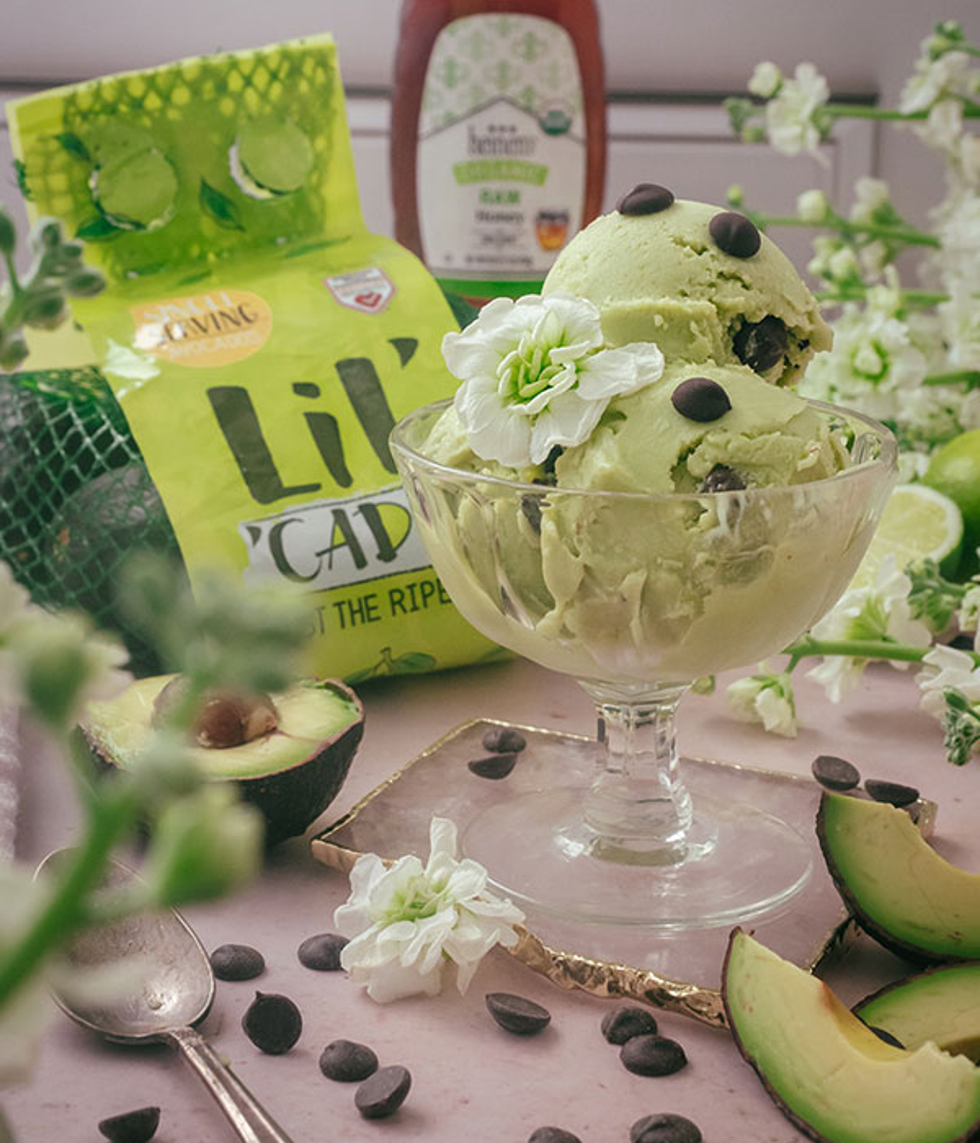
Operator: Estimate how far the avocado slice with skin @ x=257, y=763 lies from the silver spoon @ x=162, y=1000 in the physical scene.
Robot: About 6.5 centimetres.
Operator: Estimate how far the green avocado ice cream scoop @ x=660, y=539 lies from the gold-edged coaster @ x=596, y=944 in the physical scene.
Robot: About 7.9 centimetres.
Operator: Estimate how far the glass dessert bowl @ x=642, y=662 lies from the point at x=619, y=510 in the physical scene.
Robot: About 3.4 centimetres.
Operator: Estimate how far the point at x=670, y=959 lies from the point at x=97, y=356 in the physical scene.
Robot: About 22.0 centimetres.
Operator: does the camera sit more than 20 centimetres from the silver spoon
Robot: Yes.
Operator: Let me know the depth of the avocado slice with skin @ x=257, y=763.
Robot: About 45.1 centimetres.
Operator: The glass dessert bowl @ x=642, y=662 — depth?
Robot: About 42.9 centimetres.
